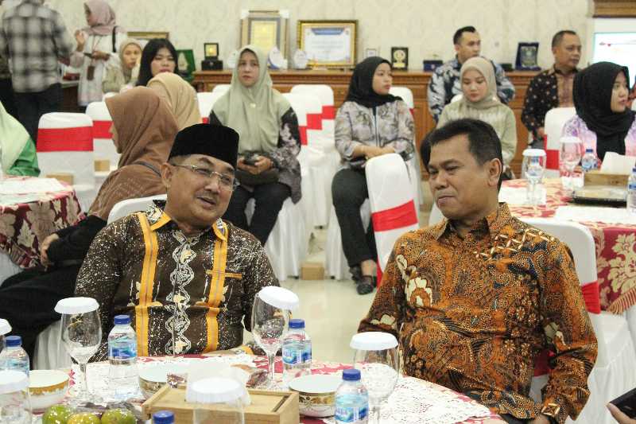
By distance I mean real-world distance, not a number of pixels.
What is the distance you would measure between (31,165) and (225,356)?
9.76 feet

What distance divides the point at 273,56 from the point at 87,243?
6.62 meters

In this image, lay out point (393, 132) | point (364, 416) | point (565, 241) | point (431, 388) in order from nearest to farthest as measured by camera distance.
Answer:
point (364, 416) → point (431, 388) → point (565, 241) → point (393, 132)

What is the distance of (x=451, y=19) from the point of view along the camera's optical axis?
388 inches

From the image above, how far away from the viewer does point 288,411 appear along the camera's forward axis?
4.94 ft

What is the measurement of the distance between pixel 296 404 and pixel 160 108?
2092 mm

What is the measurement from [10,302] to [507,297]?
1870mm

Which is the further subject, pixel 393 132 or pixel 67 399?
pixel 393 132

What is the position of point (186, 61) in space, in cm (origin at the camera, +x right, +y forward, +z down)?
(-145, 995, -165)

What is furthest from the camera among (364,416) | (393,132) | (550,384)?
(393,132)

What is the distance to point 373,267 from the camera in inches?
215

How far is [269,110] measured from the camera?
5.66m

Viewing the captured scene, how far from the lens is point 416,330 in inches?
88.5

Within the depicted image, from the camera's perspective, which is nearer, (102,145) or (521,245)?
(521,245)

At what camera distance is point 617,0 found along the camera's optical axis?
360 inches

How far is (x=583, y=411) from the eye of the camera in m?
2.85

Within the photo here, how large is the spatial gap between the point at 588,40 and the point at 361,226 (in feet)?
16.5

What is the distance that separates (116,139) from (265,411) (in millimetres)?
2159

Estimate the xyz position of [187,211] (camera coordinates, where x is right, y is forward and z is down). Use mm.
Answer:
(-349, 2420, -2)

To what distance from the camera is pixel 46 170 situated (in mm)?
5711

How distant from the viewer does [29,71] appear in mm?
7867

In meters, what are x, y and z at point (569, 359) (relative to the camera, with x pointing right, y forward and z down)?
(0.60, 2.17, 0.35)

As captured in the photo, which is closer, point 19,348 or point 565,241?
point 19,348
